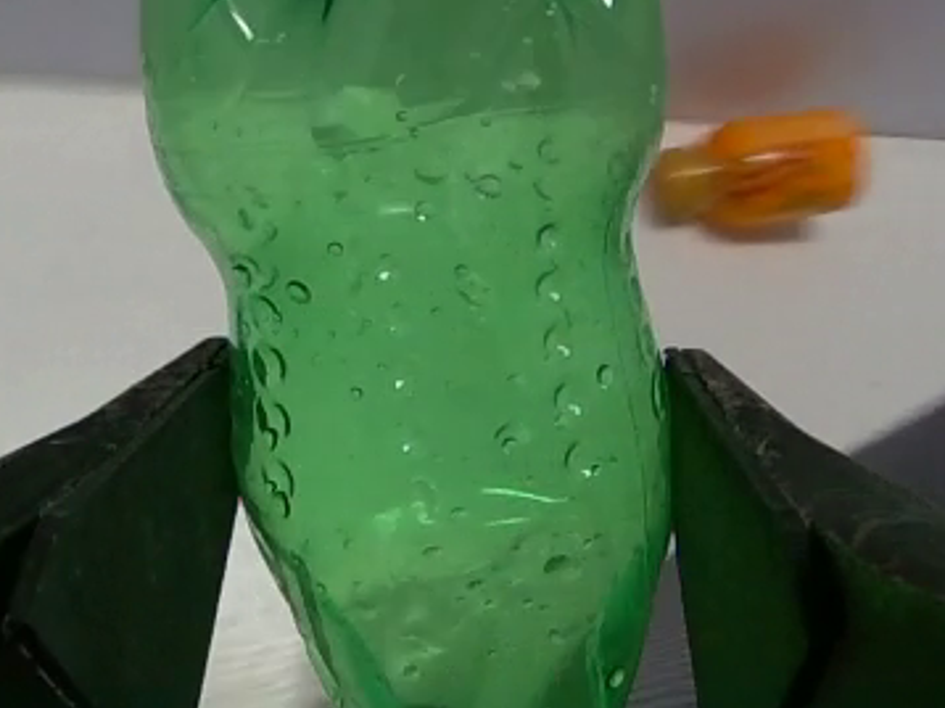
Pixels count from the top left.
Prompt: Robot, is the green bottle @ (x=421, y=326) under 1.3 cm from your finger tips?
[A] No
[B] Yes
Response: A

